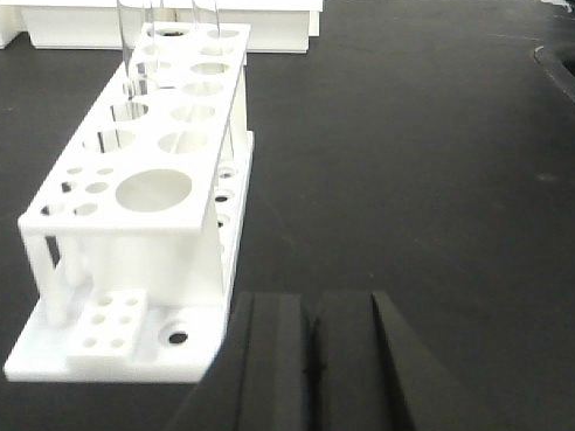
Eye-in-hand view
Input: Given the rack @ <140, 200> and the surface at <157, 39>, return the one farther from the camera.
Output: The surface at <157, 39> is deeper.
Input: Given the surface at <480, 307> and the surface at <498, 99>, return the one farther from the camera.
Output: The surface at <498, 99> is deeper.
Input: Given the surface at <390, 71> and the surface at <118, 353>, return the one farther from the camera.
Output: The surface at <390, 71> is deeper.
Input: Given the surface at <489, 315> and the surface at <260, 388>, return the one farther from the camera.
Output: The surface at <489, 315> is deeper.
Input: Distance, the surface at <498, 99> to the rack @ <140, 200>?
Output: 39.0 cm or so.
Input: How far from the surface at <118, 353> is the surface at <260, 388>?
Output: 21.1 cm or so.
